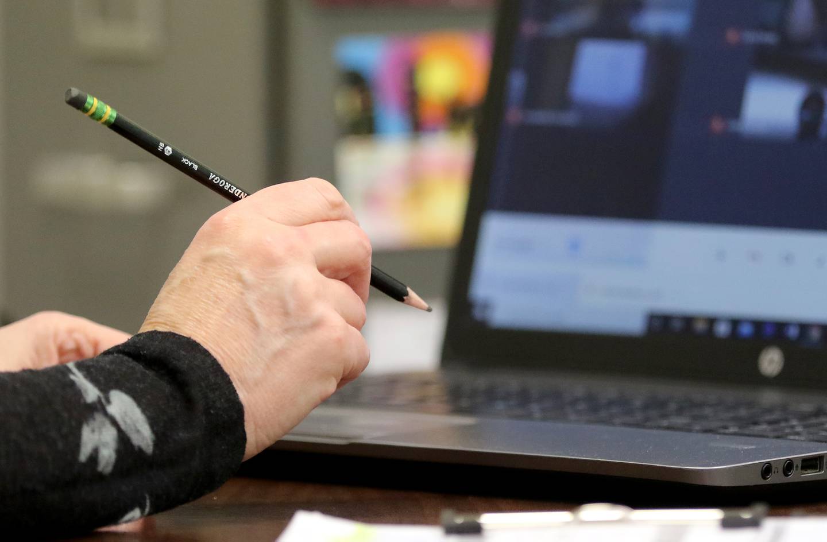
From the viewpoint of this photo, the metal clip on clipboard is 581 millimeters away.
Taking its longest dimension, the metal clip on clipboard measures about 122 millimeters.
